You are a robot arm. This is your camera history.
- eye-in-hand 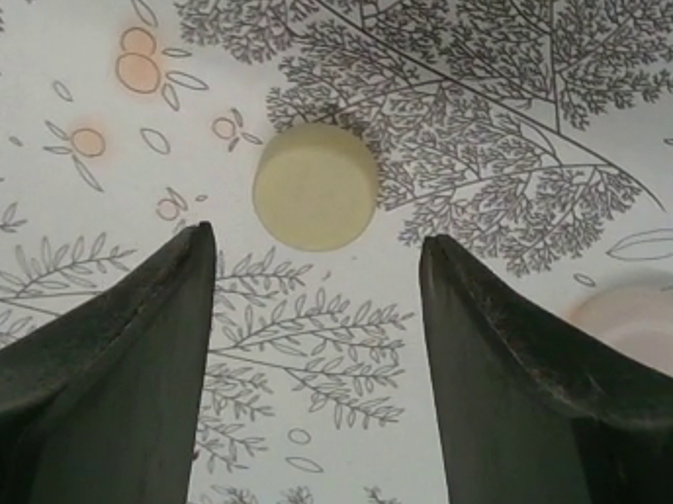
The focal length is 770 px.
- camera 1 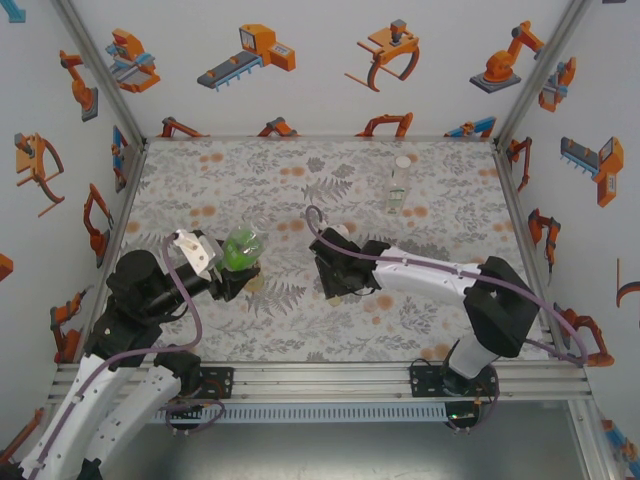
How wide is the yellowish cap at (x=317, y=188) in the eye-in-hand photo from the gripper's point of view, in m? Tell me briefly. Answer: It measures about 0.029 m.
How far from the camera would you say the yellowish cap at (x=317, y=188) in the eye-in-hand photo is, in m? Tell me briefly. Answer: Maybe 0.179 m.
